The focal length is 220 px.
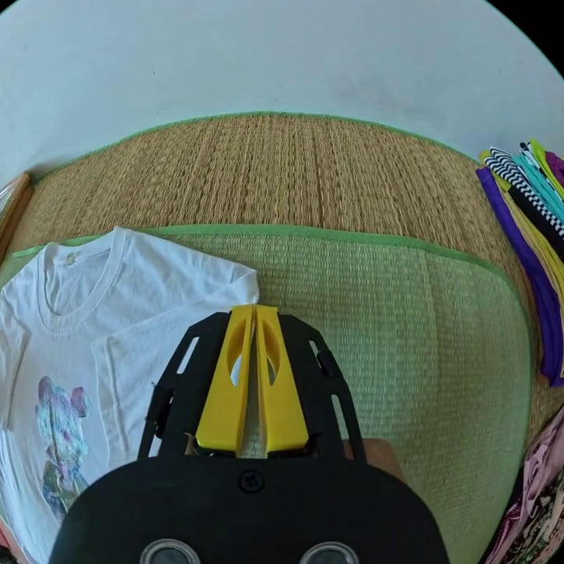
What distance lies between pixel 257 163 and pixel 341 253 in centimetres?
19.0

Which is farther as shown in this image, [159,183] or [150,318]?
[159,183]

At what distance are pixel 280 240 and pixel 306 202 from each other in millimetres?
70

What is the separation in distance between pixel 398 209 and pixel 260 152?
22.2 cm

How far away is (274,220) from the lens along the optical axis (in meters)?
0.271

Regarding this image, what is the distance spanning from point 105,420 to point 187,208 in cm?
30.2

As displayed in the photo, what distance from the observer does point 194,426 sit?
5.4 cm

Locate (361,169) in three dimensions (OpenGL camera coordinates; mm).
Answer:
(125, 174, -311)

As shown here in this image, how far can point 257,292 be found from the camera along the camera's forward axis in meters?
0.225

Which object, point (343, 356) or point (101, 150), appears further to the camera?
point (101, 150)

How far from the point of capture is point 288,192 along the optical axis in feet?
0.946

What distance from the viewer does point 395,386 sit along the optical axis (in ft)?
0.639

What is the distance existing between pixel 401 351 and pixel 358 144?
0.337m

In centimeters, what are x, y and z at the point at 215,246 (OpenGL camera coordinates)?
(-7.9, 4.4, -25.7)

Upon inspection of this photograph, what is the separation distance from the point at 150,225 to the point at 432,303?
0.384 metres

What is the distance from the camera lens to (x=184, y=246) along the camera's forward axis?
24.7 cm

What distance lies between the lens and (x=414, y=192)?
29.9 cm

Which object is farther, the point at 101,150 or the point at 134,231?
the point at 101,150

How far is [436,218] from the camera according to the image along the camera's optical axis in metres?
0.281

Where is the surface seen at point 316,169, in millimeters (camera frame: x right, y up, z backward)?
(54, 168, -308)

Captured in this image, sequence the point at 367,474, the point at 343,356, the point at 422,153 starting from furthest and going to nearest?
the point at 422,153 > the point at 343,356 > the point at 367,474

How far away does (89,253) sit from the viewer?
25.6cm

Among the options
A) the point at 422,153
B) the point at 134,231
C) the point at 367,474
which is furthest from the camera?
the point at 422,153
